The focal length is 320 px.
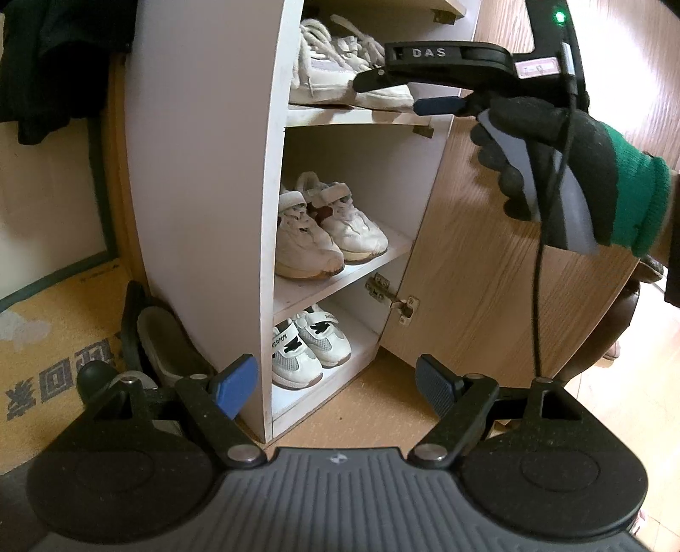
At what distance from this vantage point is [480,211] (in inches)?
15.00

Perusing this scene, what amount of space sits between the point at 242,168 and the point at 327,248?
15.4cm

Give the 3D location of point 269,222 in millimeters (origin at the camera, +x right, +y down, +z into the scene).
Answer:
(-51, -45, 232)

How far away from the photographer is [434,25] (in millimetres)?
297

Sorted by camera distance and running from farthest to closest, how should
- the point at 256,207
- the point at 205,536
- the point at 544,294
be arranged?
the point at 544,294 → the point at 256,207 → the point at 205,536

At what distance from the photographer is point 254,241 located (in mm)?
243

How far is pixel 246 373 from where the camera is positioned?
0.118 metres

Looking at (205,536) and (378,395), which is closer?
(205,536)

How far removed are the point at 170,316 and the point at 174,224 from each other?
214 mm

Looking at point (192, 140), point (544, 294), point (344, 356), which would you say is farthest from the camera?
point (344, 356)

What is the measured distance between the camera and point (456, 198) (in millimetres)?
396

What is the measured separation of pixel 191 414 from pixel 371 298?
1.688 ft

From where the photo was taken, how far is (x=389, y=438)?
1.727 feet

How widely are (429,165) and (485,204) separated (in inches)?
3.69

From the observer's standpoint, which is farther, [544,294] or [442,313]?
[442,313]

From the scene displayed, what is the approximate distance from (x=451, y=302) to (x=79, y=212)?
0.920 m

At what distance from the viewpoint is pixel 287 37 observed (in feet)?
0.486

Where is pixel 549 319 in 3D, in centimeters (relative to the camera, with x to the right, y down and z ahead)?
(29.7, 5.2, 36.8)

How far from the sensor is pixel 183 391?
0.279 feet

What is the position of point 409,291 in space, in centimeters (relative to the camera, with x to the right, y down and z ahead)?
(12.0, 1.4, 51.3)

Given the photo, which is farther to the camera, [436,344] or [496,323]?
[436,344]

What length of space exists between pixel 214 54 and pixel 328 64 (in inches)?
4.16

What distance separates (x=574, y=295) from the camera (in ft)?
1.087
